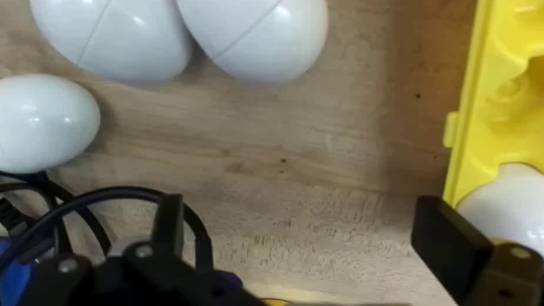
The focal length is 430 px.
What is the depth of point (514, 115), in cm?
17.8
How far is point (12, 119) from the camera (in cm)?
18.0
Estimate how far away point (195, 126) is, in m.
0.216
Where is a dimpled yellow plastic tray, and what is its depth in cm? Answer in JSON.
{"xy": [519, 122], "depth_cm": 17.7}
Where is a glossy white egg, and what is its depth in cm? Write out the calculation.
Position in the image: (108, 20)
Opposite edges: (34, 19), (181, 19)
Span in pixels = 181 − 34 = 147 px
Physical span ≈ 5.1 cm
Depth = focal length × physical span / span in pixels = 430 × 5.1 / 147 = 14.9 cm
